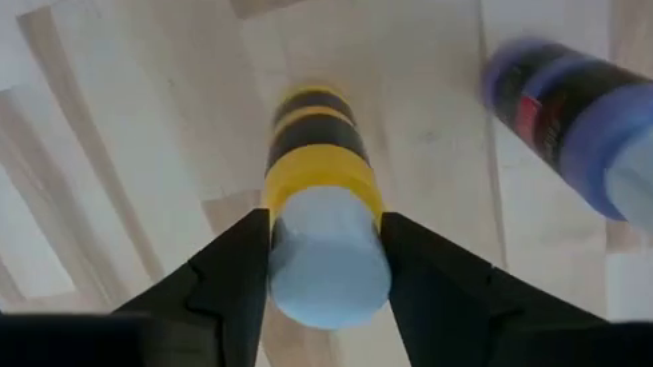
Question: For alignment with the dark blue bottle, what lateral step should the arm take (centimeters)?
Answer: 6.5 cm right

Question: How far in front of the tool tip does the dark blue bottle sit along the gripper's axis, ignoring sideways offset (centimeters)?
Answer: about 0.8 cm

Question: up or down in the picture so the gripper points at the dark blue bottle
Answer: up

